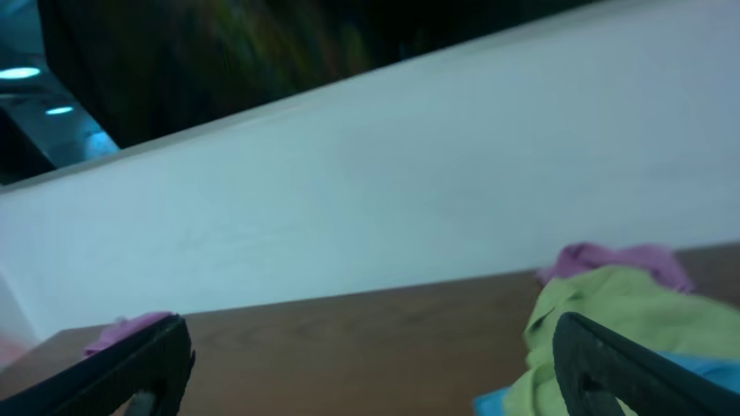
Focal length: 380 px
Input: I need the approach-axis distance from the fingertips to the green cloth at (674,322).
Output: Approximately 8.7 inches.
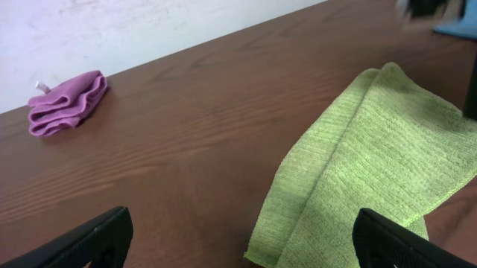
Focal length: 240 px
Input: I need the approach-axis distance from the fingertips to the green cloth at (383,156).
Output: Approximately 5.8 inches.
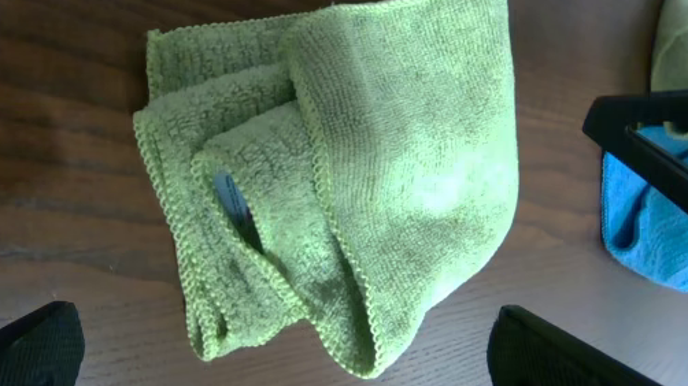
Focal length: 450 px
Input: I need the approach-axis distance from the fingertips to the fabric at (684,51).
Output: Approximately 11.6 inches.
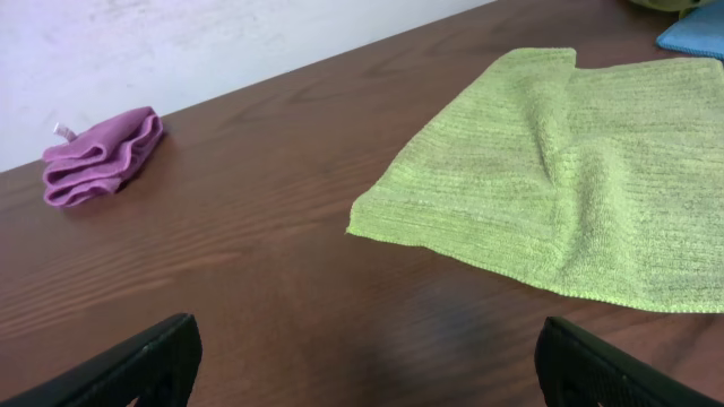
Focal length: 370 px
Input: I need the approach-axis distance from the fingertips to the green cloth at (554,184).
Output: Approximately 8.1 inches.
